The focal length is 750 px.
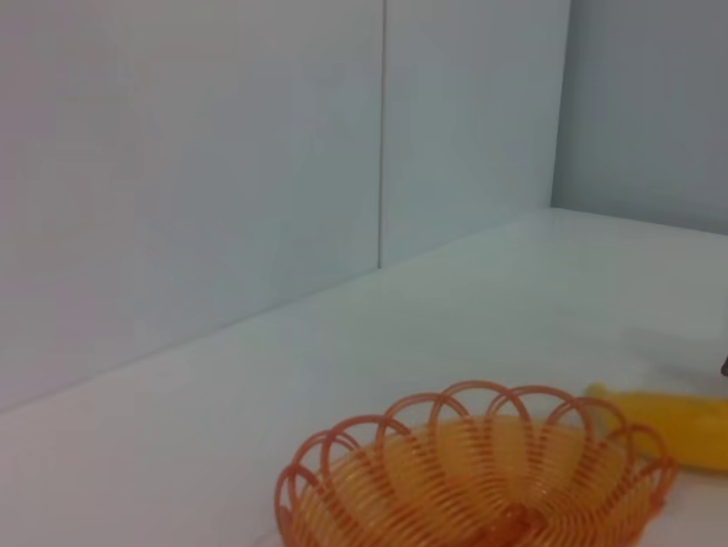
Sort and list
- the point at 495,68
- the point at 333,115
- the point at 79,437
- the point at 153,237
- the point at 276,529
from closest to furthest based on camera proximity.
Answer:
the point at 276,529, the point at 79,437, the point at 153,237, the point at 333,115, the point at 495,68

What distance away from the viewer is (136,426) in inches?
16.91

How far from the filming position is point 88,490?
371mm

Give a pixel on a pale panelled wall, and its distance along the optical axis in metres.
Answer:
[224, 168], 0.527 metres

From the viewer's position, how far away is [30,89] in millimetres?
406

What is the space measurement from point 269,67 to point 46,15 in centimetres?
16.8

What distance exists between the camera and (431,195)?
0.749 meters

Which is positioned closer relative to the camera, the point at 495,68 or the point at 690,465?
the point at 690,465

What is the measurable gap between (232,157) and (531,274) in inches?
12.40

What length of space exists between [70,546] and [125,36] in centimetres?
28.2

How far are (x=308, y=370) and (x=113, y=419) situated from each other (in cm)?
12.7

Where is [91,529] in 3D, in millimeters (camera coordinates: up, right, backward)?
(-117, -124, -344)

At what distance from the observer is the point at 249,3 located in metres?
0.511

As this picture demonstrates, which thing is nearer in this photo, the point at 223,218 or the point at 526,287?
the point at 223,218

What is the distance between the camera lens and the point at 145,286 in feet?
1.627

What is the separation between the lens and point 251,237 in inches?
22.14

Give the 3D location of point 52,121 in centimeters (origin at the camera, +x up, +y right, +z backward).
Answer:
(8.4, -17.2, -42.0)

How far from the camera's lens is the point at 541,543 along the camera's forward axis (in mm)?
319
